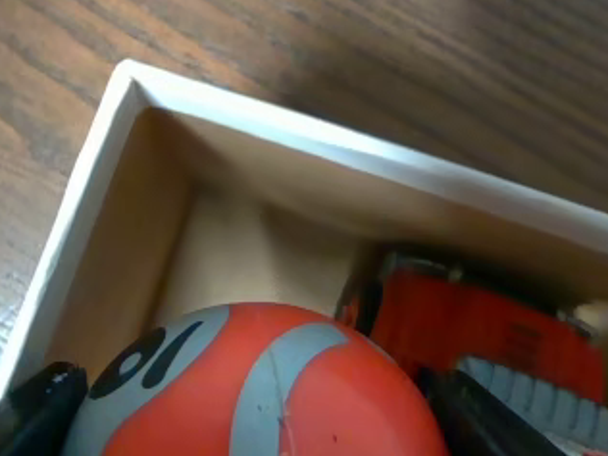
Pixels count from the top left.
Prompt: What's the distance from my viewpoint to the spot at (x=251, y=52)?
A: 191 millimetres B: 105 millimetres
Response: A

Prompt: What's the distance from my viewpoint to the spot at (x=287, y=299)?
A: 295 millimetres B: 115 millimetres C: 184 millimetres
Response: C

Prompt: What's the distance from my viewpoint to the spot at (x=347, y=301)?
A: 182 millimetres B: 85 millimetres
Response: A

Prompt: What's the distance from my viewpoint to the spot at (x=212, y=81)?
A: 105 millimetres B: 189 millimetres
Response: B

